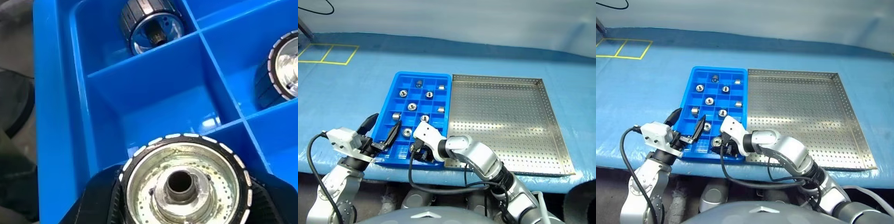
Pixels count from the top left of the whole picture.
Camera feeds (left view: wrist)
* **closest to lens, pixel (283,158) or the roller at (184,196):** the roller at (184,196)
* **closest to lens, pixel (43,5) or pixel (182,212):** pixel (182,212)
* **closest to lens, pixel (128,221) or pixel (145,64):** pixel (128,221)
* **closest to lens, pixel (184,111) or pixel (84,113):** pixel (84,113)
* **direct distance pixel (184,111)–the roller at (184,196):** 9 cm
* **spatial distance pixel (145,64) to pixel (84,113):** 4 cm
